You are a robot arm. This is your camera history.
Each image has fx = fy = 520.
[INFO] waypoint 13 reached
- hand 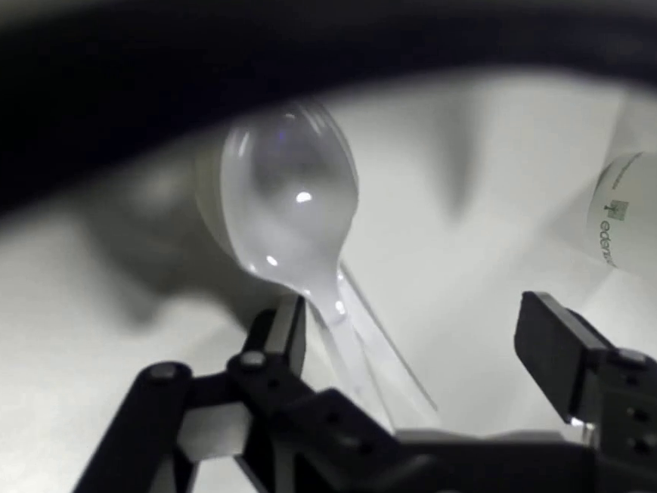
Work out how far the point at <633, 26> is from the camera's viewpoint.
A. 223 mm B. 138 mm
A
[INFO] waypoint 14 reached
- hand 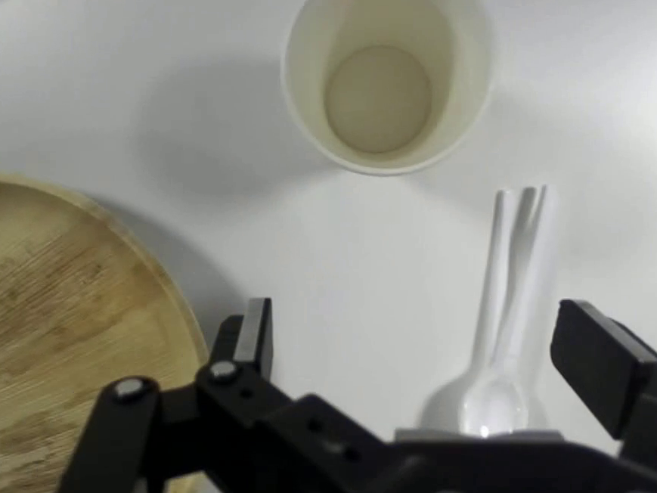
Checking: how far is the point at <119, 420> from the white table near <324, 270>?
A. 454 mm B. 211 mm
B
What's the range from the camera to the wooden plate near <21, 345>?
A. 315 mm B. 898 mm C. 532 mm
A
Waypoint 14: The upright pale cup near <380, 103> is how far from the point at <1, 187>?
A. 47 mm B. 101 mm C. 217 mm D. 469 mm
C
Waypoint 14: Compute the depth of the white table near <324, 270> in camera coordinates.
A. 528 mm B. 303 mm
B
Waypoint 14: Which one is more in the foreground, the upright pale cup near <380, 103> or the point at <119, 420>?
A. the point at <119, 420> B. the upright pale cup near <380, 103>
A
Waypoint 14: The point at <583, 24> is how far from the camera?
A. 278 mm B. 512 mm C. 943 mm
A
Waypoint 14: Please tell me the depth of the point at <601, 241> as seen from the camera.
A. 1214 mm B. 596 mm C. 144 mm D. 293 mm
D
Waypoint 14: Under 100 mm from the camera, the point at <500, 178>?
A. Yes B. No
B
